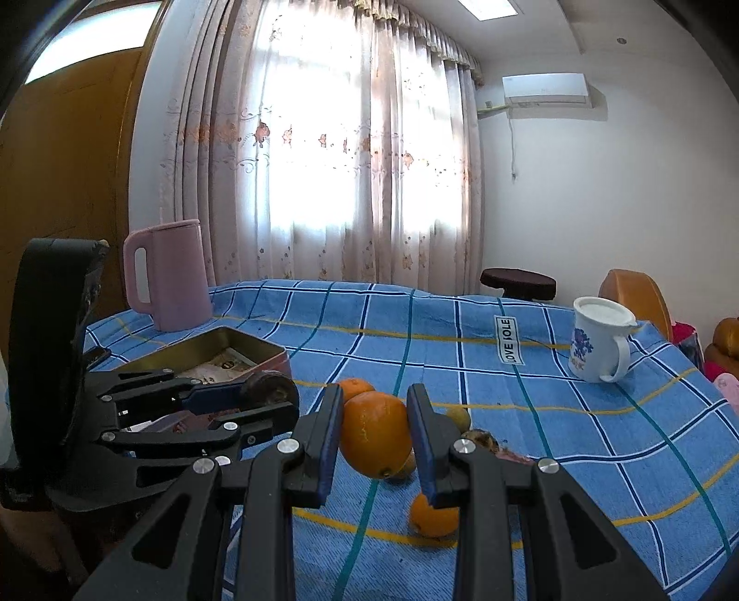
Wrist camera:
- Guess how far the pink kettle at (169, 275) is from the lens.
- 44.0 centimetres
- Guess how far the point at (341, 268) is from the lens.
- 150.5 centimetres
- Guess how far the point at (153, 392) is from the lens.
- 12.3 centimetres
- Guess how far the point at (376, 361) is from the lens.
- 37.5 centimetres
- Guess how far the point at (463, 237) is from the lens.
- 218.7 centimetres
